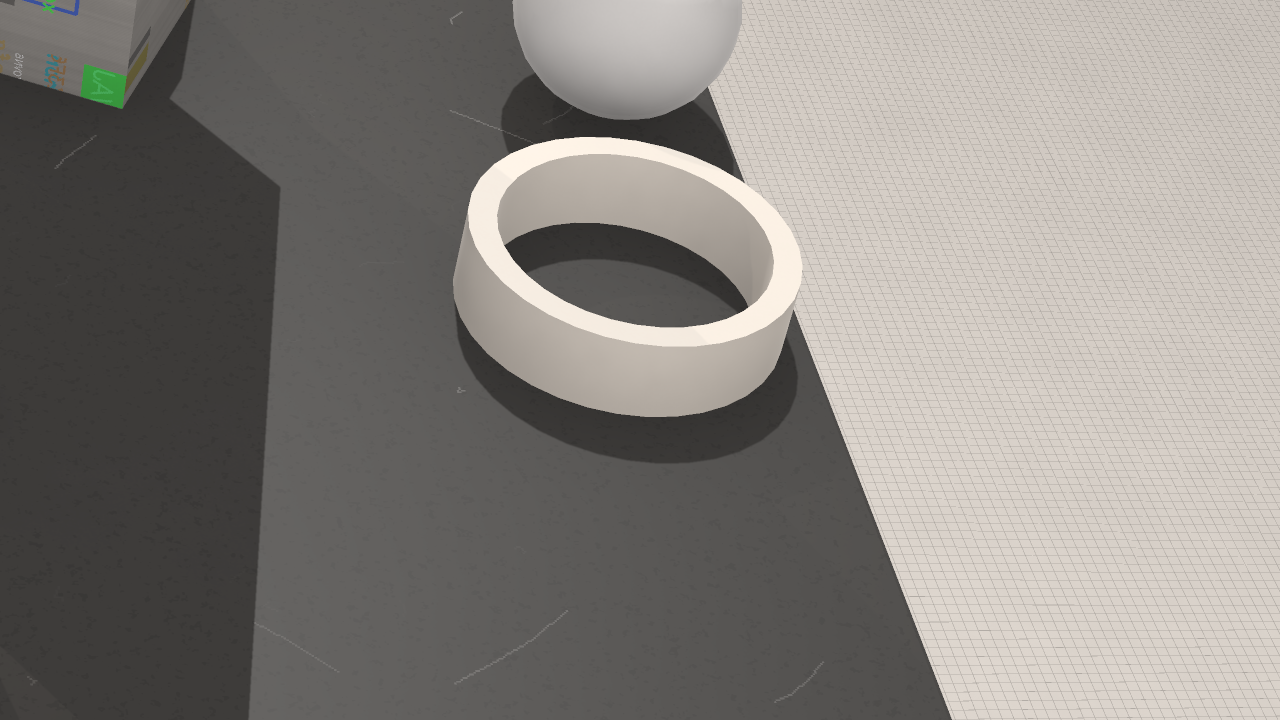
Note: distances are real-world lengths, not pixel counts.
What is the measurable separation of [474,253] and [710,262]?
8.4 cm

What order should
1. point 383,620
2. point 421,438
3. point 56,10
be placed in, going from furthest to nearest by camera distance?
point 56,10
point 421,438
point 383,620

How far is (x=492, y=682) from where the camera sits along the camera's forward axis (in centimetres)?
80.8

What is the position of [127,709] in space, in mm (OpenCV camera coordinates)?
(-117, 80, 777)

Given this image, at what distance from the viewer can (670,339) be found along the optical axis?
0.886 m

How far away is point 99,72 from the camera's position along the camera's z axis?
95.0cm

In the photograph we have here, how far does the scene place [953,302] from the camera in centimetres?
254.1

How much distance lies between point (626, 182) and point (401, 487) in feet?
0.454

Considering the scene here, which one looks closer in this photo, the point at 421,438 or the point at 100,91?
the point at 421,438

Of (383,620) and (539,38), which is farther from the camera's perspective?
(539,38)

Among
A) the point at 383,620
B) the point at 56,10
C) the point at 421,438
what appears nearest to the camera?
the point at 383,620

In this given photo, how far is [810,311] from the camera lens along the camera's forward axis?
2.496m

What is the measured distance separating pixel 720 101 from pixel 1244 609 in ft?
2.047

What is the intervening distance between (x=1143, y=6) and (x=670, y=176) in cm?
204.8

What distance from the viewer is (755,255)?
36.95 inches

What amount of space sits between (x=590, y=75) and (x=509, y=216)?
0.056 m

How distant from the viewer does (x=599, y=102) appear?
977 millimetres

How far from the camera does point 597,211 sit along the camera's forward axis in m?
0.958

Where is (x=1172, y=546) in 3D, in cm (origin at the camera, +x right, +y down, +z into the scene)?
(36.9, 12.9, 236.9)

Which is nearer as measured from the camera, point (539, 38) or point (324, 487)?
point (324, 487)

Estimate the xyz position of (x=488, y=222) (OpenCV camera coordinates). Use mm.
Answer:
(-40, -37, 910)

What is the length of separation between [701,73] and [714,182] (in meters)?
0.044

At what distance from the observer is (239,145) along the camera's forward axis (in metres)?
0.955
